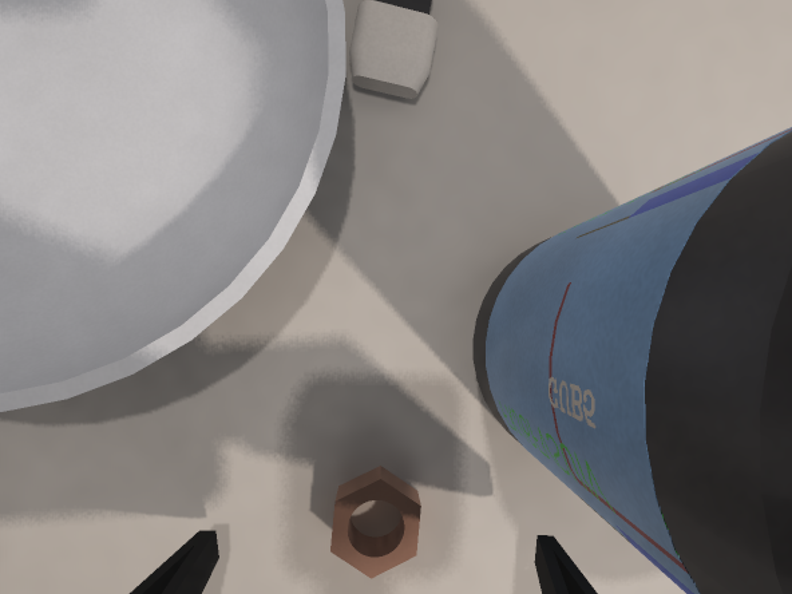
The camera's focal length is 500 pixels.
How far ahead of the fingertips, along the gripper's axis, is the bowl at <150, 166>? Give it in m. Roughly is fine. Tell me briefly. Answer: Approx. 0.03 m.
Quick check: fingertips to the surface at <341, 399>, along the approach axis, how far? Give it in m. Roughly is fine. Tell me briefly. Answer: 0.02 m or so.
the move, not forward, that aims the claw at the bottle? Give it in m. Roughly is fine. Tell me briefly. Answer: About 0.03 m to the right and 0.06 m up.
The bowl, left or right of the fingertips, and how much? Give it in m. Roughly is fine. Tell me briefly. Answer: Looks like 0.05 m to the left.
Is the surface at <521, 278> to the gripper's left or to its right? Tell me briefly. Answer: Right, judging by the image.
